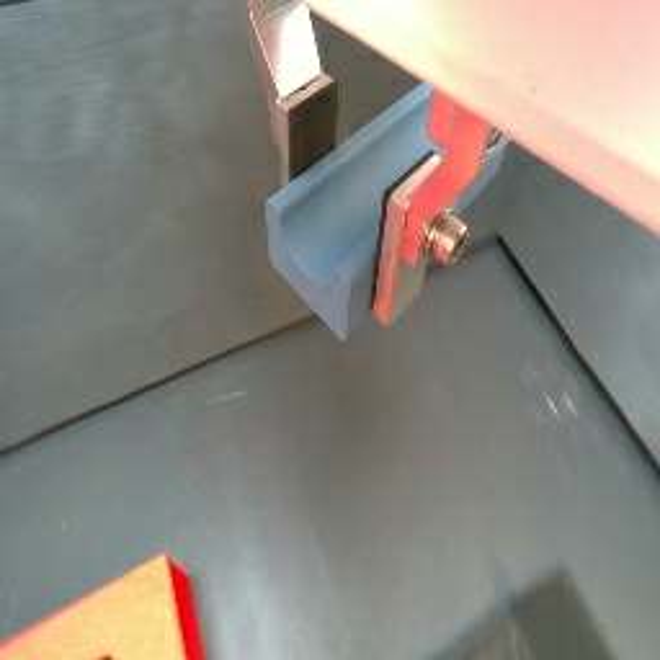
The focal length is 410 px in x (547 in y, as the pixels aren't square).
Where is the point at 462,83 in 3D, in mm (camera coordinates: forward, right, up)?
(75, 26, 35)

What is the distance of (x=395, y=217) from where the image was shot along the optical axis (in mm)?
108

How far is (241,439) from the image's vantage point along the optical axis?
1.000ft

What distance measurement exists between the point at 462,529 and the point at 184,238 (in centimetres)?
25.7

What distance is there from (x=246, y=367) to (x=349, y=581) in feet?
0.477

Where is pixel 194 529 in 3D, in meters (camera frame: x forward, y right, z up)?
(0.276, -0.088, -0.101)

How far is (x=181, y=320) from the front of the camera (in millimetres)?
314

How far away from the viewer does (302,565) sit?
268 mm

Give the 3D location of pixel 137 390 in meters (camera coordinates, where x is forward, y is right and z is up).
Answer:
(0.314, -0.144, -0.034)

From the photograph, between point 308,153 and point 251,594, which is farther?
point 251,594

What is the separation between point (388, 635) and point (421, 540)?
0.051 metres

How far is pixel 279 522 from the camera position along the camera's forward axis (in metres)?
0.280

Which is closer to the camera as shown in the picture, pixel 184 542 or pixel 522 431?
pixel 184 542

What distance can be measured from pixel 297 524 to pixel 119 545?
0.120 m

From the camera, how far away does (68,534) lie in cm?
27.1

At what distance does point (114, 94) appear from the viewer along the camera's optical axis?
0.277 metres

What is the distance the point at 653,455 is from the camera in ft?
0.976

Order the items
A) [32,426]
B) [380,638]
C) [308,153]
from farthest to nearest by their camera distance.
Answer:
[32,426] → [380,638] → [308,153]

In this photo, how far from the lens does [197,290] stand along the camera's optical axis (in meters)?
0.314

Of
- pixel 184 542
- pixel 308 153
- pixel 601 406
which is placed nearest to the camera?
pixel 308 153

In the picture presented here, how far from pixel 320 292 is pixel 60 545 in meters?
0.251

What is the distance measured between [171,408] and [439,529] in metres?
0.210

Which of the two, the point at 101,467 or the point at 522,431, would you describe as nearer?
the point at 101,467
